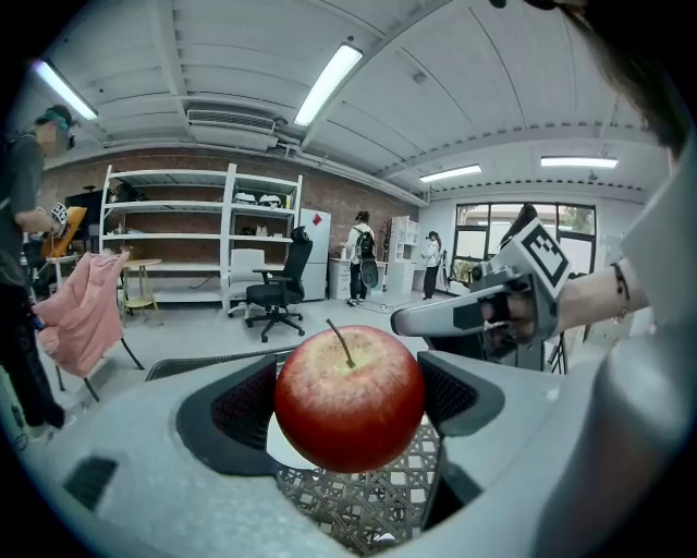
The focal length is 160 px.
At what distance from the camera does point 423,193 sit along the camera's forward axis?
14.517 feet

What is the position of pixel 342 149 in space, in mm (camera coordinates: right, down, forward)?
(-125, -2438, 2731)

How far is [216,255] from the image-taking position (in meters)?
2.258

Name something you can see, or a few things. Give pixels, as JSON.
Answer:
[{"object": "white plate", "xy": [286, 445]}, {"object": "apple", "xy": [349, 396]}]

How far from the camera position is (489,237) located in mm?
3455

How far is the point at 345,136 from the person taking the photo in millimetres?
2314

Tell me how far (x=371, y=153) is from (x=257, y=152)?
2.101 meters

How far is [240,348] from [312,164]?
3.058 m

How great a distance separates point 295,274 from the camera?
1647 mm

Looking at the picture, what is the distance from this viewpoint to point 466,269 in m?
4.019

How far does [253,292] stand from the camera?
1500mm

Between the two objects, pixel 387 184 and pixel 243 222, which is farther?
pixel 387 184

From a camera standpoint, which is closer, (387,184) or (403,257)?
(387,184)

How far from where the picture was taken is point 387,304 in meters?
3.033

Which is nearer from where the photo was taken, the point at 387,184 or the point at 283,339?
the point at 283,339

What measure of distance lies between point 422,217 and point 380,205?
1.768 meters

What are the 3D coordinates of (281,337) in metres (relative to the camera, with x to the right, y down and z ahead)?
(-0.712, 0.654, 1.607)

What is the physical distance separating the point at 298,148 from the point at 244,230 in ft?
5.383
